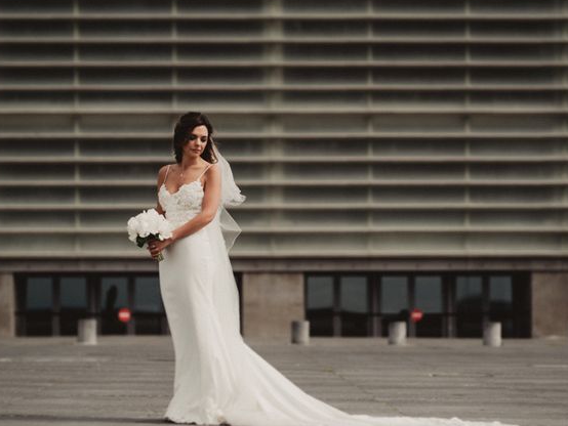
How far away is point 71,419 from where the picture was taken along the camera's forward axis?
11608 mm

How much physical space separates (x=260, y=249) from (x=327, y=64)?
681cm

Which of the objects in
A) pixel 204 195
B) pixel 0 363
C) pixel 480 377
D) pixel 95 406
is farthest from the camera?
pixel 0 363

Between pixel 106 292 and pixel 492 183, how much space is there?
46.6 ft

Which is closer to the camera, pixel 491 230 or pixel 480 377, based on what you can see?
pixel 480 377

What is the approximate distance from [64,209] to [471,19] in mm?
15554

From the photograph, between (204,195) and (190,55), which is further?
(190,55)

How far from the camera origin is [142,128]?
4672 cm

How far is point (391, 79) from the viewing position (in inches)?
1830

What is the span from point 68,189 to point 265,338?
8723mm

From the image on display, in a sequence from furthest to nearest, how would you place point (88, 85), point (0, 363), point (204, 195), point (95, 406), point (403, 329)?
point (88, 85), point (403, 329), point (0, 363), point (95, 406), point (204, 195)

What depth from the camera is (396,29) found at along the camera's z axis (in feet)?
152

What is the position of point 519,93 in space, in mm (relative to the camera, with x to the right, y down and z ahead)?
(8169, -4147, 46645)

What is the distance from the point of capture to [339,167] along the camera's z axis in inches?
1836

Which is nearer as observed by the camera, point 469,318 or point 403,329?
point 403,329

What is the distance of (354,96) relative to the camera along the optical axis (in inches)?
1830

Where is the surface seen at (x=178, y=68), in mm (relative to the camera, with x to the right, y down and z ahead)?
(-3644, -5031, 46429)

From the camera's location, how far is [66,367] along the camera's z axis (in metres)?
22.2

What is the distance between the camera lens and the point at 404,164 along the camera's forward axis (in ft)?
153

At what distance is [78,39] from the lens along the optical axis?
1809 inches

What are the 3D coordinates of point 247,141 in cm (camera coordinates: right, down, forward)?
(-126, -247, 4652)

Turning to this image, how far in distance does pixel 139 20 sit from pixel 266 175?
272 inches

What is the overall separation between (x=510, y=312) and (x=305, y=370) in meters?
27.6
